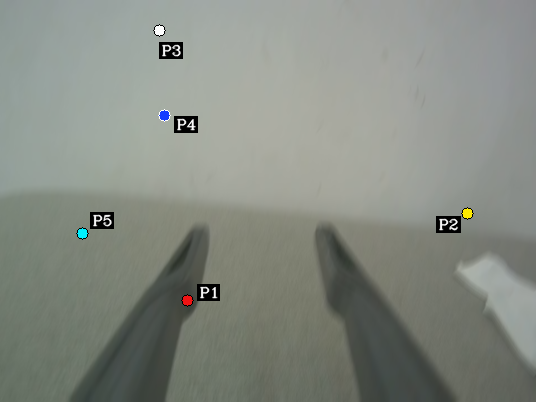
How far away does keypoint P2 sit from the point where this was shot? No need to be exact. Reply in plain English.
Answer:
Close to 621 mm.
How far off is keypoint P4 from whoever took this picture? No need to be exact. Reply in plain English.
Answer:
The depth is 501 mm.
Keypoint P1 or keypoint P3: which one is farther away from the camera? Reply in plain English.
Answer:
Keypoint P3, by depth.
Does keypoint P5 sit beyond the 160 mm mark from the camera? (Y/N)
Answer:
Y
